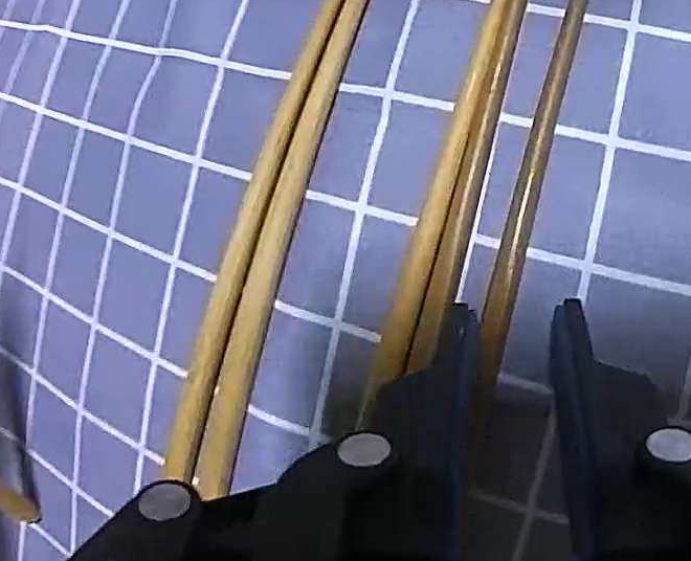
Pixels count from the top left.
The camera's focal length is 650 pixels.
Input: What depth does the camera see the point at column 91, row 249 at?
a: 318 mm
b: 542 mm
c: 186 mm
d: 925 mm
Output: c
Input: Is the gap between the camera and the point at column 223, row 68 smaller than 400 mm?
a: Yes
b: No
Output: a
Input: I want to know how far the point at column 242, row 3 is from the camera.
a: 117 mm
b: 58 mm
c: 83 mm
d: 167 mm
Output: d
Input: Which one's further back, the point at column 98, row 249 or the point at column 395, row 537?
a: the point at column 98, row 249
b: the point at column 395, row 537
Output: a
Input: Find the depth of the point at column 525, row 478.
a: 355 mm
b: 130 mm
c: 79 mm
d: 215 mm
Output: b
